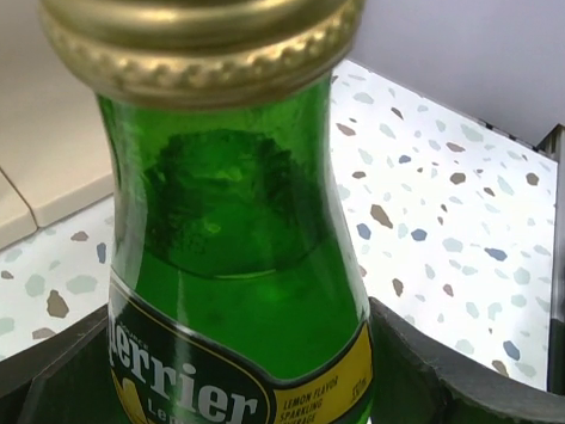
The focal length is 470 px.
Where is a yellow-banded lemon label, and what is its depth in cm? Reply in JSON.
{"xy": [203, 405], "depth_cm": 9.0}
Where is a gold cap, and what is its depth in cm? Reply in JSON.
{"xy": [164, 23], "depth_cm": 5.4}
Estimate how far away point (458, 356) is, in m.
0.10
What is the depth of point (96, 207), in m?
0.34
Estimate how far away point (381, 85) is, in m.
0.51
